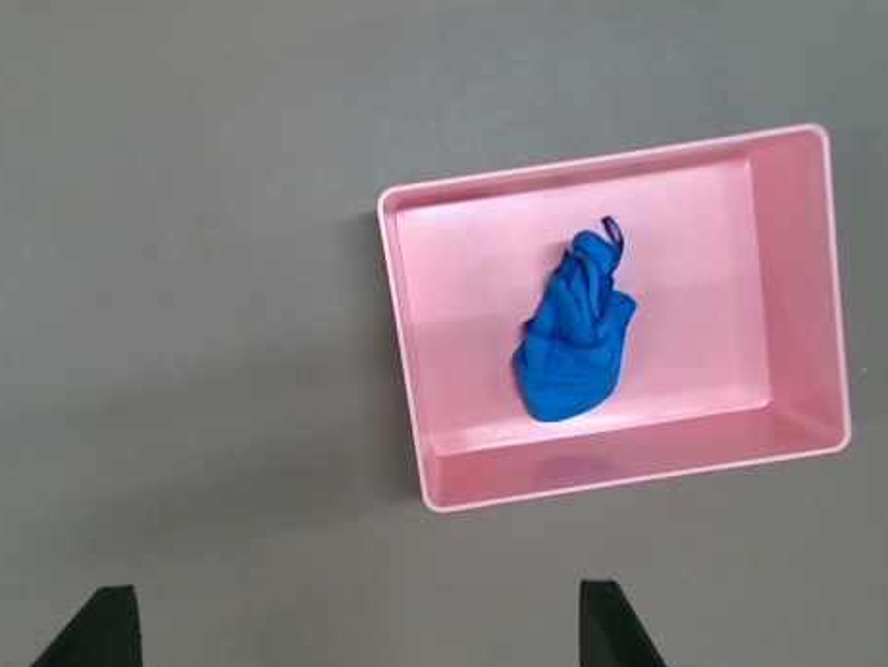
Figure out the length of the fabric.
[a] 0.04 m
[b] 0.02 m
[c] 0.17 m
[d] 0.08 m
c
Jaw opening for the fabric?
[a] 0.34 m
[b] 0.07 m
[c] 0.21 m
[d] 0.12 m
b
